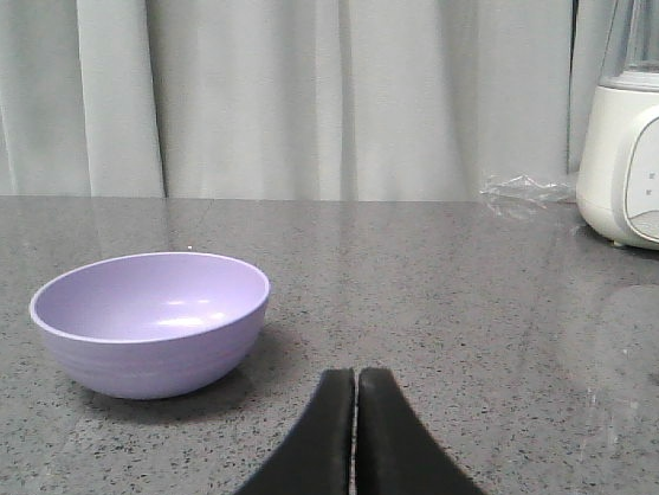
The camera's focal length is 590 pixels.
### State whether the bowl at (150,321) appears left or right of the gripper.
Left

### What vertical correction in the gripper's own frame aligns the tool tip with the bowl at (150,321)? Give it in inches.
4.2 inches down

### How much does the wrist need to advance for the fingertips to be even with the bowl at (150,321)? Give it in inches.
10.1 inches

